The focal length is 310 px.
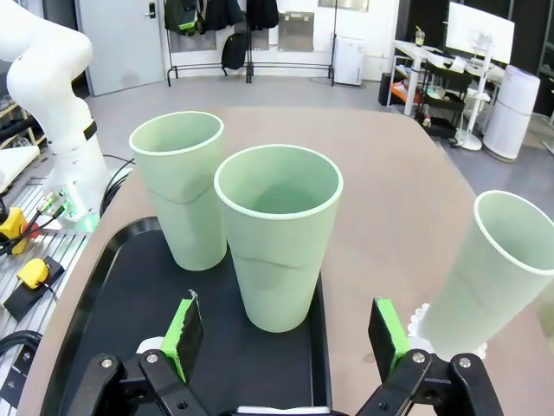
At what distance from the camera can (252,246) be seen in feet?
0.658

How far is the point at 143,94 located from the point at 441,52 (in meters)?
3.368

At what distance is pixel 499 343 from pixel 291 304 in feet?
0.805

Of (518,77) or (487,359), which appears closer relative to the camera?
(487,359)

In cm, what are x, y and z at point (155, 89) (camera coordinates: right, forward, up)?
(-153.2, 350.3, 161.2)

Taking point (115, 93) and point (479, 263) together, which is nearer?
point (479, 263)

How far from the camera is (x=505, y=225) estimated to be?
0.217m

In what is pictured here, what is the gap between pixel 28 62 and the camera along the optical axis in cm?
35.6

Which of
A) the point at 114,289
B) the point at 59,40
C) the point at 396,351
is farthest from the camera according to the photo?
the point at 59,40

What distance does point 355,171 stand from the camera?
51.0 centimetres

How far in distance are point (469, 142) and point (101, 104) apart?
4040mm

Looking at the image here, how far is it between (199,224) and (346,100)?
3237mm

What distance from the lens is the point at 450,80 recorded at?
2.273 meters

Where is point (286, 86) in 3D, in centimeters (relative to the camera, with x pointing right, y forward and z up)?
(9.5, 346.5, 155.1)

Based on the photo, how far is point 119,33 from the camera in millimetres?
3152

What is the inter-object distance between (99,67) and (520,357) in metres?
4.651

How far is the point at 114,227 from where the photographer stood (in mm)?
400

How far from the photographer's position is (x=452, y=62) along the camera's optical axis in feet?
7.150

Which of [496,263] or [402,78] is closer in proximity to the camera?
[496,263]

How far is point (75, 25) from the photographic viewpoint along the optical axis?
3.609m

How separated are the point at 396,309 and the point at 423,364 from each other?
0.245 metres

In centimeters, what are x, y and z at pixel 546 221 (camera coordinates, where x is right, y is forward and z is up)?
(21.3, 18.4, -0.2)

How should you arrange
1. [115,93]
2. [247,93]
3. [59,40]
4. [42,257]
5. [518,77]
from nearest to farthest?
[59,40] → [42,257] → [518,77] → [247,93] → [115,93]
